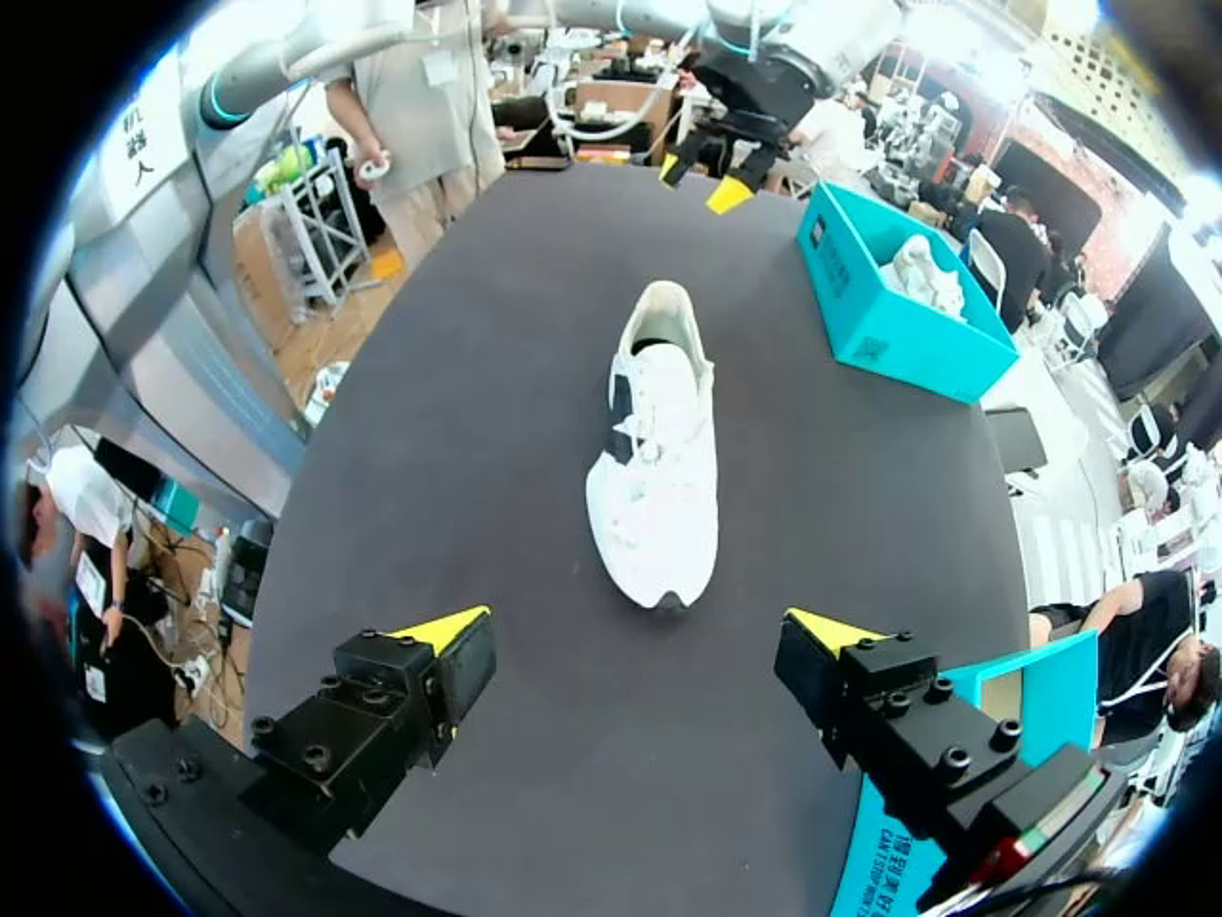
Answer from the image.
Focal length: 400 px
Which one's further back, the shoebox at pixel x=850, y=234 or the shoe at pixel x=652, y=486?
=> shoebox
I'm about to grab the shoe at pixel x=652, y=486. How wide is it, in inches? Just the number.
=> 3.6
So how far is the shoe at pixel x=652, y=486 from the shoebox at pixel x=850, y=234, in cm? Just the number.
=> 47.5
